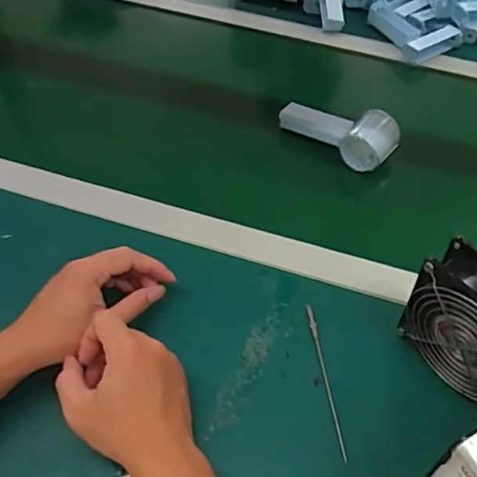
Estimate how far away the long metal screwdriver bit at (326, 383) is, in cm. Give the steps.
Opposite edges: (307, 303), (345, 462)
True span ≈ 14.7 cm
Span in the image = √((345 - 307)² + (462 - 303)²) = 163 px
Focal length ≈ 520 px
Distance from the camera = focal length × true span / span in the image = 520 × 14.7 / 163 = 46.9 cm
